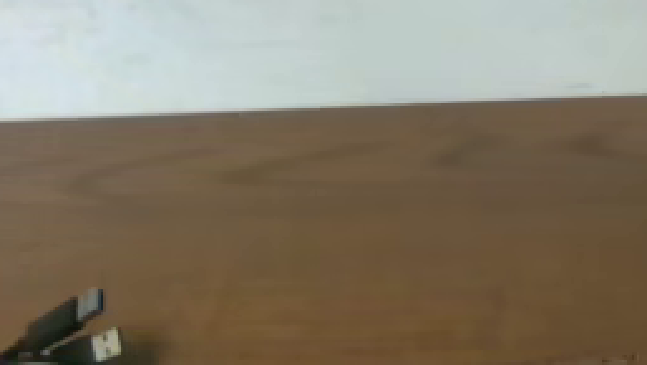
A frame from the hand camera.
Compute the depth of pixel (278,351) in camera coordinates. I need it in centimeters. 38.2 centimeters
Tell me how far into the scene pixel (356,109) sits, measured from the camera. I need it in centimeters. 61.3 centimeters
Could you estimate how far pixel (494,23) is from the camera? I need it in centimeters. 56.9 centimeters
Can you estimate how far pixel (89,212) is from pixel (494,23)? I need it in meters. 0.292 meters
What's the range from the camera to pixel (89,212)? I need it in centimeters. 52.2 centimeters
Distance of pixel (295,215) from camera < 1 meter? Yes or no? yes
